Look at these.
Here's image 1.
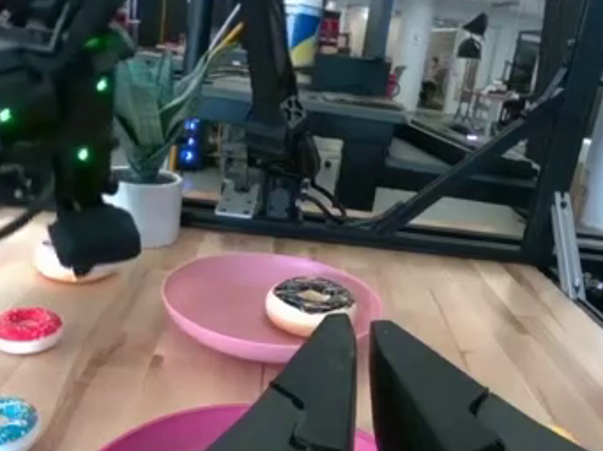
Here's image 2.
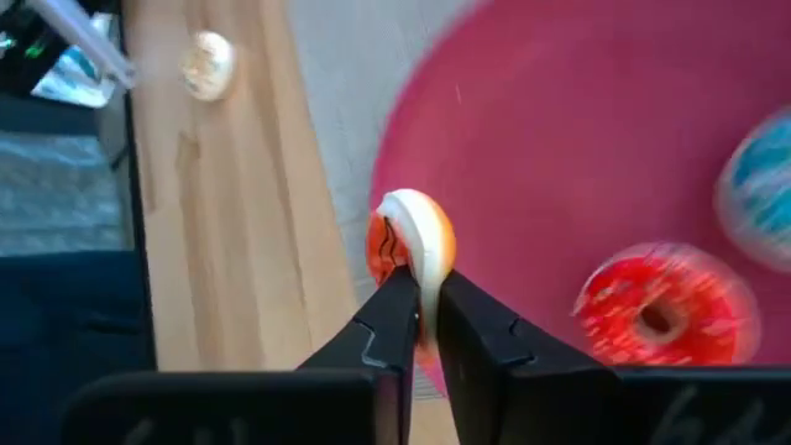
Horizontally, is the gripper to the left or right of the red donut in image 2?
left
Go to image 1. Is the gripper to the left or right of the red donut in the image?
right
